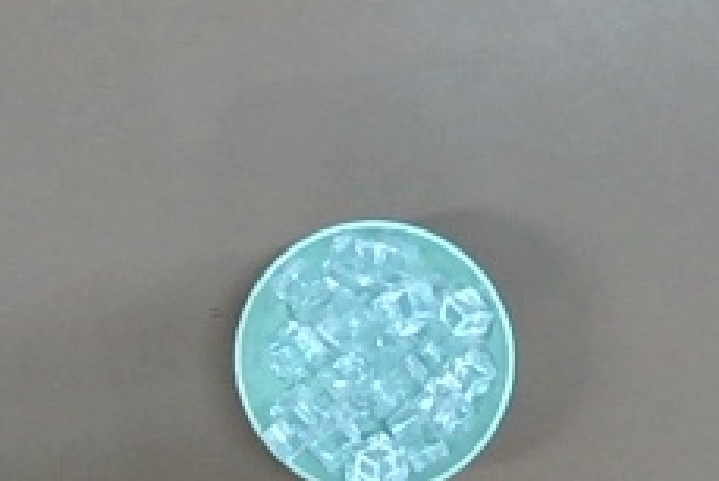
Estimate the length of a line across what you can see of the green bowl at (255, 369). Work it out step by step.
Real span ≈ 13.8 cm
Edges: (233, 359), (516, 359)
Span in pixels = 516 - 233 = 283 px
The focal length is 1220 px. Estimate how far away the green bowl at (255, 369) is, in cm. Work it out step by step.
Depth = focal length * real span / span in pixels = 1220 * 13.8 / 283 = 59.5 cm
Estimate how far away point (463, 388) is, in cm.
59.5
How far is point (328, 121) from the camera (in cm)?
62.6
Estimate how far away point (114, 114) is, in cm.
62.8
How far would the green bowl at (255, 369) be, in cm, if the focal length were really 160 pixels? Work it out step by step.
Depth = focal length * real span / span in pixels = 160 * 13.8 / 283 = 7.8 cm
